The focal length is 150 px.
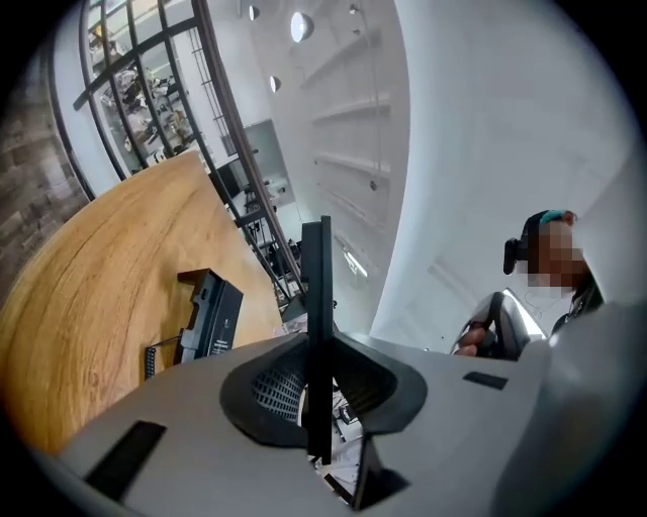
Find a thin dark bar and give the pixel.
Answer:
[316, 304]

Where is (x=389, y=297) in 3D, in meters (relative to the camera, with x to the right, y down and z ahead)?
(1.353, 0.792, 2.838)

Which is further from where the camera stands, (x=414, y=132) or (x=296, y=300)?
(x=296, y=300)

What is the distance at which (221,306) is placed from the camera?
10.13 inches

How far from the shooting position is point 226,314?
266mm

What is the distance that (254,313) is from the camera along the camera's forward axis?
0.61m

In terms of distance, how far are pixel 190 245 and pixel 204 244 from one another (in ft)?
0.26

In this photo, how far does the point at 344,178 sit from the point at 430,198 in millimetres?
3611

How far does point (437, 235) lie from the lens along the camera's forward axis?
216.7 centimetres

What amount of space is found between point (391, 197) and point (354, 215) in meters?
3.30

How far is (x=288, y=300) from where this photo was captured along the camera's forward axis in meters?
1.54

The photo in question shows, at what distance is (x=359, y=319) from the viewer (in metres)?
5.09

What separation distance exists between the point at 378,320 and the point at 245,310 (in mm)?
3777

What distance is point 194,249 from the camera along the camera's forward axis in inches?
13.81

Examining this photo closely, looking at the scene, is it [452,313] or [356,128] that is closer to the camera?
[452,313]

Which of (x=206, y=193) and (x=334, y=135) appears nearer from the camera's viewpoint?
(x=206, y=193)

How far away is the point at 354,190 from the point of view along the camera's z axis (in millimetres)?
4344

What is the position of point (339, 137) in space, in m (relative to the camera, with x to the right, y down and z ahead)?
(0.535, -3.698, 3.961)
